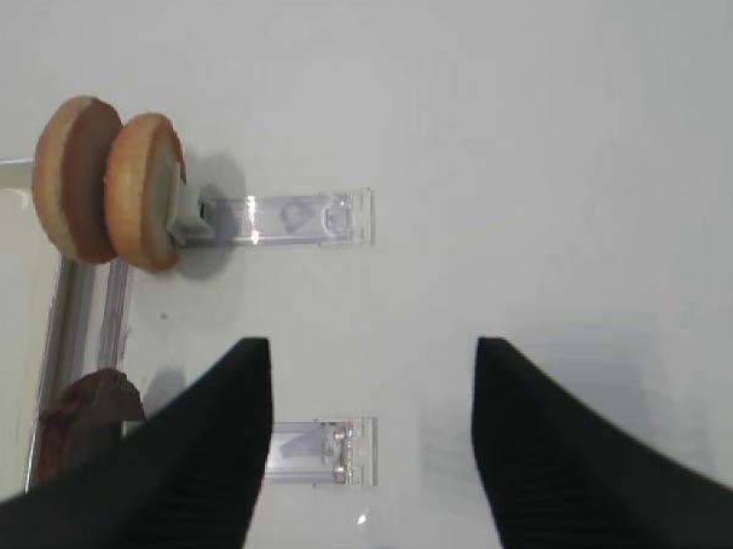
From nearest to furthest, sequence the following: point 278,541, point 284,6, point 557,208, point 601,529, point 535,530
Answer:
point 601,529
point 535,530
point 278,541
point 557,208
point 284,6

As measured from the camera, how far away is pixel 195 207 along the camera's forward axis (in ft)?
1.194

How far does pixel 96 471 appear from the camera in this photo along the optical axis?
0.239ft

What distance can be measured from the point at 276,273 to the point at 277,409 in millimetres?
86

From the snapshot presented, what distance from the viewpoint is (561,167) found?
0.389m

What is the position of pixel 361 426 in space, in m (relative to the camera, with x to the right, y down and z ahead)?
(-0.003, 0.092, 0.363)

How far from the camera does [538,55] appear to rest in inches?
16.15

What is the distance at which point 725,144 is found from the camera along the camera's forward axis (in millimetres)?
384

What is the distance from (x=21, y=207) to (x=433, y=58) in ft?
1.013

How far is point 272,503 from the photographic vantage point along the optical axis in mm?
357

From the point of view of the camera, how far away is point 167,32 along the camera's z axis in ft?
1.454

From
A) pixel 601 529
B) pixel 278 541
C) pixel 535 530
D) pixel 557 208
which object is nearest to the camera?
pixel 601 529

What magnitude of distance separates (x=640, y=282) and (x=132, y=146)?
0.309m

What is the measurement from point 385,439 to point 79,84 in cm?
34.0

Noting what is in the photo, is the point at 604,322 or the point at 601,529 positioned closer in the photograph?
the point at 601,529

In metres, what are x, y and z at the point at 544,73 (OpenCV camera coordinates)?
(0.124, -0.140, 0.407)

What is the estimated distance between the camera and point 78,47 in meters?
0.449

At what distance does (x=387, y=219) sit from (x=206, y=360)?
5.84 inches

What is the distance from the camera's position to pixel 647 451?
78mm

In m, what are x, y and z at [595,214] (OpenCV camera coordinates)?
(0.148, -0.039, 0.380)

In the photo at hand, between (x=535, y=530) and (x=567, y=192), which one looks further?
(x=567, y=192)

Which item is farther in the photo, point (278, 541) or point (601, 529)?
point (278, 541)

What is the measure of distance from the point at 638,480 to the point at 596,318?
0.316m
